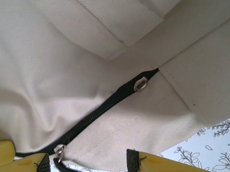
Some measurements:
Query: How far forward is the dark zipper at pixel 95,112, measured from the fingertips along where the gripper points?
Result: 1.9in
